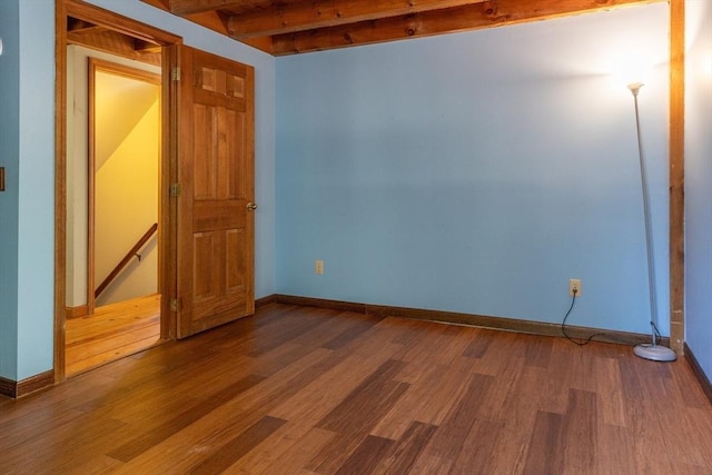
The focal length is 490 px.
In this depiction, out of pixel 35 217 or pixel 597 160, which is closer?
pixel 35 217

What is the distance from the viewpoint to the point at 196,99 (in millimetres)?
3348

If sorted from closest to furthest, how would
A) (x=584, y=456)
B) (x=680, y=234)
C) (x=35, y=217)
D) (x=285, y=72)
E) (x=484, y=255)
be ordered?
(x=584, y=456) → (x=35, y=217) → (x=680, y=234) → (x=484, y=255) → (x=285, y=72)

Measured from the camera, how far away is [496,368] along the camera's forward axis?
2764 millimetres

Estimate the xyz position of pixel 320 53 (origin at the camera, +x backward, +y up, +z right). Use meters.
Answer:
(-4.11, 1.55, -0.30)

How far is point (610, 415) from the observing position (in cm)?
217

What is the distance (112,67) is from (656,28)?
4.02 metres

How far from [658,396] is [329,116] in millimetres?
3016

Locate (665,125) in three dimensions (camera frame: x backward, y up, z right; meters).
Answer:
(-3.04, 0.70, 1.94)

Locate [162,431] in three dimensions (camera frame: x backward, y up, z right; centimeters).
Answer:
(-203, -81, -81)

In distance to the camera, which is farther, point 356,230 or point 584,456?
point 356,230

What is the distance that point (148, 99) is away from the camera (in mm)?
4711

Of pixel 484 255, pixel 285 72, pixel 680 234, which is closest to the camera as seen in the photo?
pixel 680 234

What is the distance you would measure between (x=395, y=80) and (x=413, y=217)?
1089mm

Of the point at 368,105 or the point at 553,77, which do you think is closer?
the point at 553,77

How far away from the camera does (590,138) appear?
127 inches

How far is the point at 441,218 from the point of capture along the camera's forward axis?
370cm

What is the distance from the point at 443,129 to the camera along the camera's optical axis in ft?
12.0

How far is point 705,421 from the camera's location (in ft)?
6.91

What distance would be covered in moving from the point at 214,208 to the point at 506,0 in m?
2.52

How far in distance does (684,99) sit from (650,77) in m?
0.25

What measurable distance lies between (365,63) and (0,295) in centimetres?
293

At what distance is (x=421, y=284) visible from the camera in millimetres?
3814
